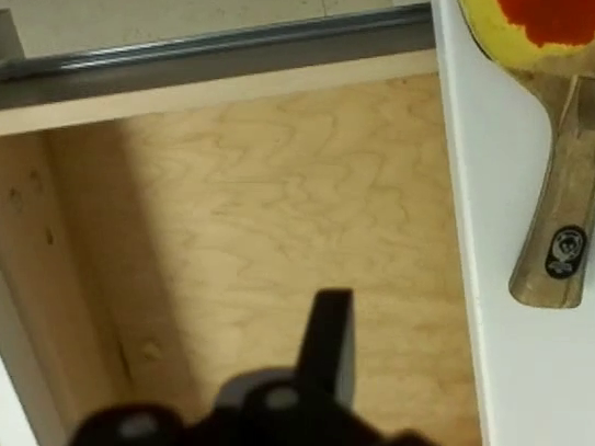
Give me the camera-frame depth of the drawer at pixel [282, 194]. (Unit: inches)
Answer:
Estimated at 20.5 inches.
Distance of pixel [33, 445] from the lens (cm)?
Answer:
The depth is 45.1 centimeters.
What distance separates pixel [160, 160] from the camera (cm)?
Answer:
51.4 centimeters or so.
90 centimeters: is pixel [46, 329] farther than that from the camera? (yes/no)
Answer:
no
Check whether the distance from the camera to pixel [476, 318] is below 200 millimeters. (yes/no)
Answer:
no
